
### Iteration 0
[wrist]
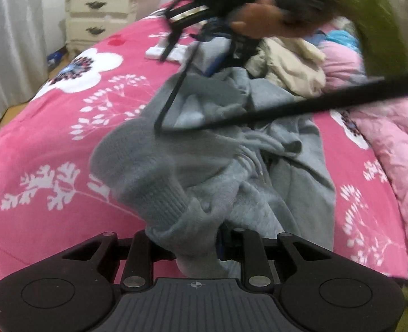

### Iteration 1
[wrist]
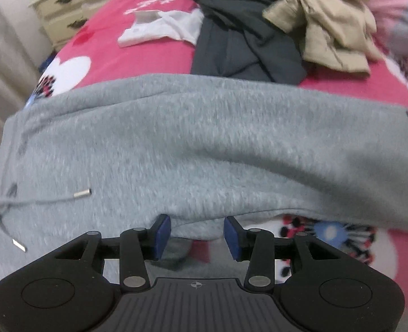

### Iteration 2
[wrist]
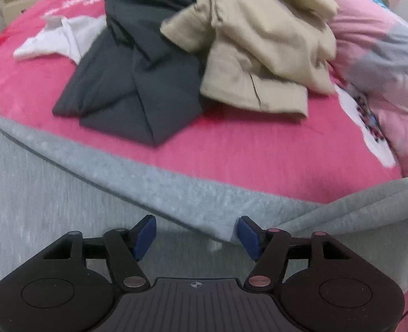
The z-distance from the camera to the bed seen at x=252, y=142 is 22.9 centimetres.
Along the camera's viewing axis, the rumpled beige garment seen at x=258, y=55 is 20.3 centimetres out.
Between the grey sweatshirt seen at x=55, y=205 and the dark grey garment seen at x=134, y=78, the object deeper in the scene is the dark grey garment.
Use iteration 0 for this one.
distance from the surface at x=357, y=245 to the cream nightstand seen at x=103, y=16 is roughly 152.2 centimetres
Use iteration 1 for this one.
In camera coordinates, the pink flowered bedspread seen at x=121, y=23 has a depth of 35.0 centimetres.
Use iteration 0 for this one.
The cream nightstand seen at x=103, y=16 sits 92.7 centimetres from the camera.
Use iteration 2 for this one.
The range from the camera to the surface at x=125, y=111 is 20.4 centimetres.
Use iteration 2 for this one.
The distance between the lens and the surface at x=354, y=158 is 26.8 centimetres.
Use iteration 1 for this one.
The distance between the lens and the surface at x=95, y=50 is 31.1 centimetres.
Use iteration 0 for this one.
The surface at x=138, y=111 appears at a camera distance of 34.6 centimetres.
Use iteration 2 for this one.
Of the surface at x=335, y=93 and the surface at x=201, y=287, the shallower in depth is the surface at x=201, y=287.
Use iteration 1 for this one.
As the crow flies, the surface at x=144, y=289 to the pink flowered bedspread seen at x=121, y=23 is 47.7 centimetres.
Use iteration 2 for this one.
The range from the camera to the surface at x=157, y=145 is 20.5 centimetres.
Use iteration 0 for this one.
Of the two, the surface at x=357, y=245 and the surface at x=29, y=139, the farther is the surface at x=357, y=245.
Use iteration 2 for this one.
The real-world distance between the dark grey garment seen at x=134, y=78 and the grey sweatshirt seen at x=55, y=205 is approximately 15.0 centimetres.
